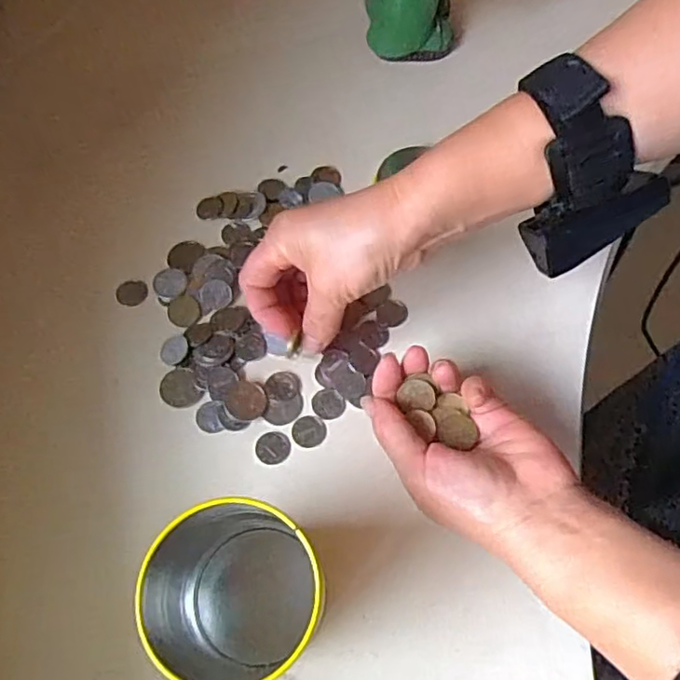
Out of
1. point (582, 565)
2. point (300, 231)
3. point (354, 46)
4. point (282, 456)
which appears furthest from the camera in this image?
point (354, 46)

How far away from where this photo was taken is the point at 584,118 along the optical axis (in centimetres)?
25.4

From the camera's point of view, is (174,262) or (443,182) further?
(174,262)

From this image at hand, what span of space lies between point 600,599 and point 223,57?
1.464 feet

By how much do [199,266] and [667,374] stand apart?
1.089 ft

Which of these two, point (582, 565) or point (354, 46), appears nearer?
point (582, 565)

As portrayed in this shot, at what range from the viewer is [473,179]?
275 mm

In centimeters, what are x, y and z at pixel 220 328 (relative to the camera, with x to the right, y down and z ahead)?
(-7.3, -0.7, 37.1)

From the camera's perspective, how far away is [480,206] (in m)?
0.28

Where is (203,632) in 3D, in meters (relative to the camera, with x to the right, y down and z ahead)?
(-0.067, 0.143, 0.297)

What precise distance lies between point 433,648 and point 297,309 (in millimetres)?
196

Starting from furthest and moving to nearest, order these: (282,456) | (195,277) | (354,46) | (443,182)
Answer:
(354,46)
(195,277)
(282,456)
(443,182)

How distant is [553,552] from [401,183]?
0.18 meters

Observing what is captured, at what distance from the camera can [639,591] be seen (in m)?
0.23

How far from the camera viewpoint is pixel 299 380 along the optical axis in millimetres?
362

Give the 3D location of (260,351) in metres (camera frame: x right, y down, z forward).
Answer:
(-0.049, 0.007, 0.370)

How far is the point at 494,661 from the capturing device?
0.31 m

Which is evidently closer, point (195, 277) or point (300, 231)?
point (300, 231)

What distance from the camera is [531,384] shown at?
0.37 meters

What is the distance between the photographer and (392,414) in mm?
307

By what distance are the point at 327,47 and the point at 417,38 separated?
7.3 cm

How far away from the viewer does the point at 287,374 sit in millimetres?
363
